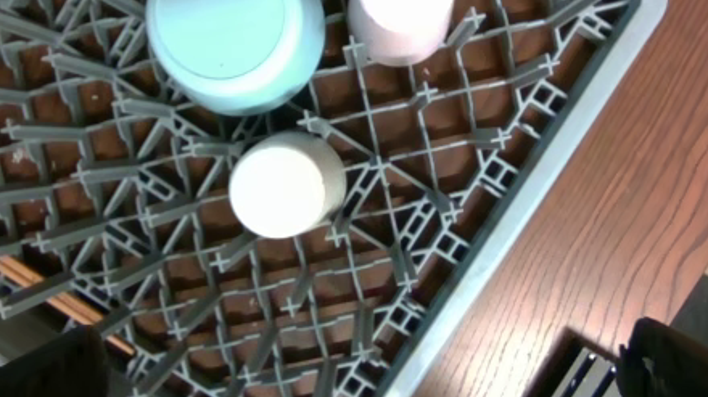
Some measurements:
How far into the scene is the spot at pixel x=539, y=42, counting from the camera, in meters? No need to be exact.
about 0.39 m
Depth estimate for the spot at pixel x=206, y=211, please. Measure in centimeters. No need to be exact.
about 42 cm
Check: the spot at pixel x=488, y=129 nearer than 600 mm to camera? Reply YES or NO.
YES
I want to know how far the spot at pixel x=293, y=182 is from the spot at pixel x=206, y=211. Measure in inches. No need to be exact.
about 5 in
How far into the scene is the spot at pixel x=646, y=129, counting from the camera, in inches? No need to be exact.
about 16 in
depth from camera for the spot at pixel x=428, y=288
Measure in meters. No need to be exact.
about 0.42 m
